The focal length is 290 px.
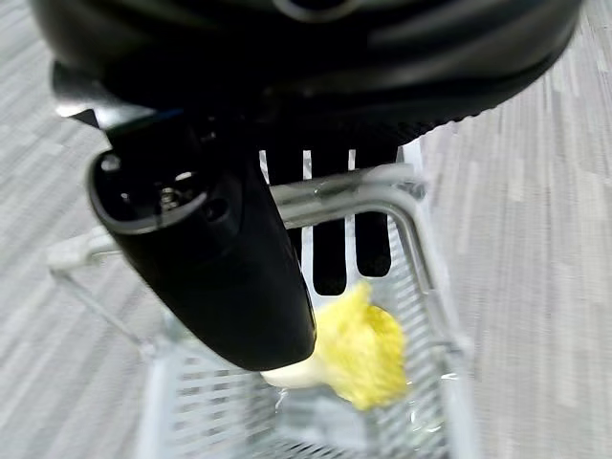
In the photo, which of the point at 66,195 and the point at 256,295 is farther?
the point at 66,195

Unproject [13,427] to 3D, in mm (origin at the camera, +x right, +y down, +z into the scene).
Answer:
(-572, 369, 546)

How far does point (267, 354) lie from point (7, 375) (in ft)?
2.75

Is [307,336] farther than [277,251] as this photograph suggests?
Yes

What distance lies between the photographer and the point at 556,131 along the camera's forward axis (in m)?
0.95

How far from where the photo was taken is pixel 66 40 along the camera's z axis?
0.04m

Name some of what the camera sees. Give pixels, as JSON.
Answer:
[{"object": "cabbage", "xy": [359, 353]}]

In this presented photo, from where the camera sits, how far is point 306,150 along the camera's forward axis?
9.3 centimetres

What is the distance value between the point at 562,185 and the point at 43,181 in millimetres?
1539

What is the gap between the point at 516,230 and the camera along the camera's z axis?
29.54 inches

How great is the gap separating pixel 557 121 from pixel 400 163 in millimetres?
1243

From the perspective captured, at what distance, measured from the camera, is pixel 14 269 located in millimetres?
720

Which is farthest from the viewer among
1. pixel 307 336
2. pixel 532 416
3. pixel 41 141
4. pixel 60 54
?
pixel 41 141

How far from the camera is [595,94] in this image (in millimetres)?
1046

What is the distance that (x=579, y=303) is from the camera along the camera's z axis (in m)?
0.65

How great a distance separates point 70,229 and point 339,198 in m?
0.94

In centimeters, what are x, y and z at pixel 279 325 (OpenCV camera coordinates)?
(-0.7, 2.4, 8.1)

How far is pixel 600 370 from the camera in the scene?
578 mm
